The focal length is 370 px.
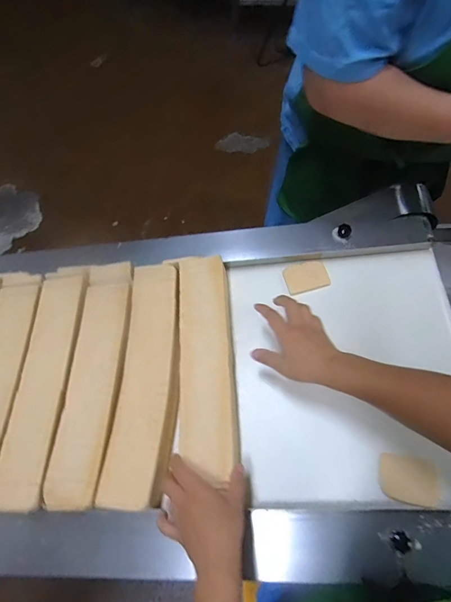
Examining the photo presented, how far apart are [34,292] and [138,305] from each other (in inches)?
8.36

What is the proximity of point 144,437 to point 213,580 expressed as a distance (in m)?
0.200

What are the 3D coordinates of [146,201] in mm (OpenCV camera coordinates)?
(-445, -563, 2072)

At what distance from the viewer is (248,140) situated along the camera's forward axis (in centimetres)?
219.5

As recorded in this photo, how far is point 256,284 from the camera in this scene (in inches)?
26.29

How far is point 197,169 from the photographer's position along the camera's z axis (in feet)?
6.950

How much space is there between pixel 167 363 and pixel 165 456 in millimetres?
131

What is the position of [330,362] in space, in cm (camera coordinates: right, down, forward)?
(13.5, 7.9, 47.2)

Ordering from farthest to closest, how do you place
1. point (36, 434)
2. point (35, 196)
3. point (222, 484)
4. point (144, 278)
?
point (35, 196)
point (144, 278)
point (36, 434)
point (222, 484)

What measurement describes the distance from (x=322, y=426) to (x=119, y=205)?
1.882m

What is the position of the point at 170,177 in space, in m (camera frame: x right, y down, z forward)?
(-0.324, -0.729, 2.171)

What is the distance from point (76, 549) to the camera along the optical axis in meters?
0.518

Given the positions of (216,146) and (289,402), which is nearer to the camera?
(289,402)

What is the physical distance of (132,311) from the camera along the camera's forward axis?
2.025ft

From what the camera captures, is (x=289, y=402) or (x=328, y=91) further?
(x=289, y=402)

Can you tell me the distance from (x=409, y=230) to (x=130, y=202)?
5.756 feet

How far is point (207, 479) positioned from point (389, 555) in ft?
0.814

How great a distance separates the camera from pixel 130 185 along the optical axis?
2.269 metres

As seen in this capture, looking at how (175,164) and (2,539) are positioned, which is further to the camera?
(175,164)

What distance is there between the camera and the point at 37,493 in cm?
51.4

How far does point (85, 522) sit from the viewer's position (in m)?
0.528

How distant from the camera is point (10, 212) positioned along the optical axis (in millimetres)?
2076

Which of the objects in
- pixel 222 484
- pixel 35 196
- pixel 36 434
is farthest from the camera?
pixel 35 196
